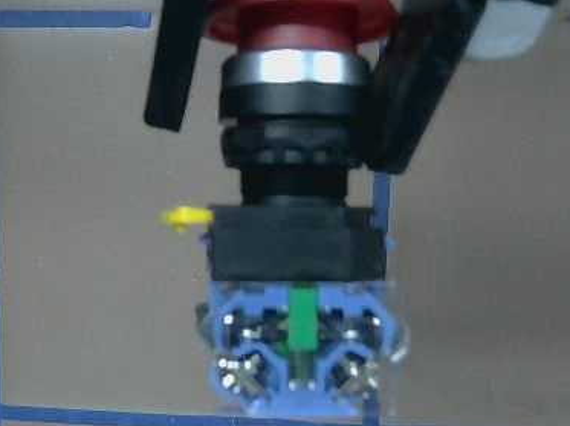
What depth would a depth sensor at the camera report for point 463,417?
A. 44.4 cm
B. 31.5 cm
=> A. 44.4 cm
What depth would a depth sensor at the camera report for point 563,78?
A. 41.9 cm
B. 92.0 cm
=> A. 41.9 cm
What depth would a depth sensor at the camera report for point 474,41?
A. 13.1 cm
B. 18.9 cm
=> A. 13.1 cm
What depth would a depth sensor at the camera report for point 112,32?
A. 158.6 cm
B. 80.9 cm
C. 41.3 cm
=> C. 41.3 cm
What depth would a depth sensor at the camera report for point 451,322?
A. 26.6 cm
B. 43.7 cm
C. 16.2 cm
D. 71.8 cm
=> B. 43.7 cm
